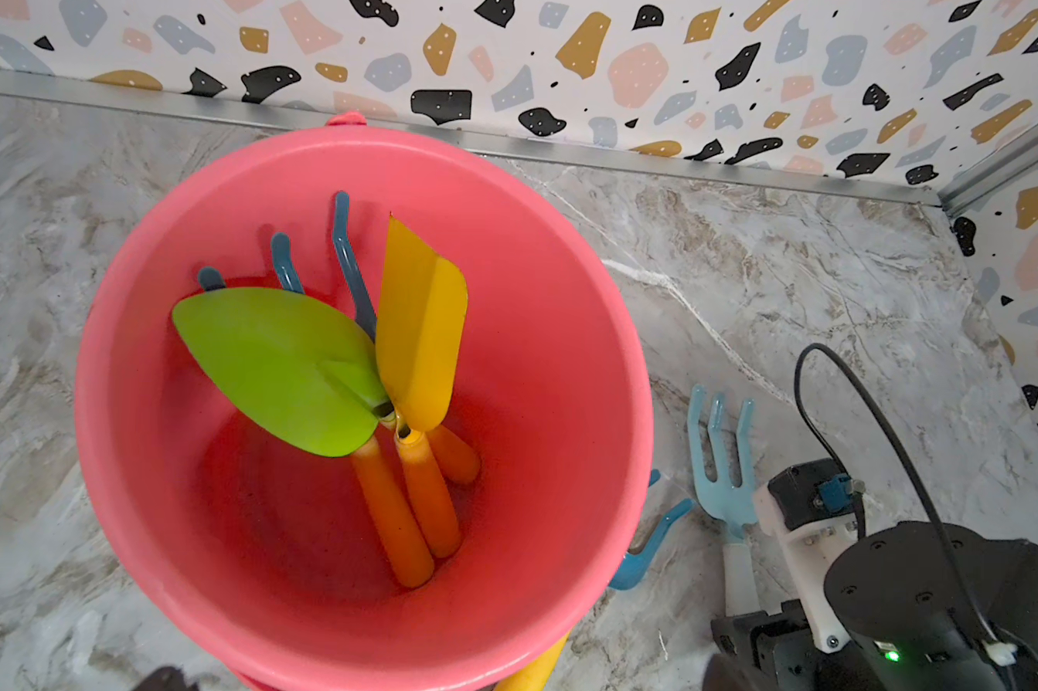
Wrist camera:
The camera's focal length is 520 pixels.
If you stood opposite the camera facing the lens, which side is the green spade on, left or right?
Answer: Right
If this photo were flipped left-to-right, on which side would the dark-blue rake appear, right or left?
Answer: Right
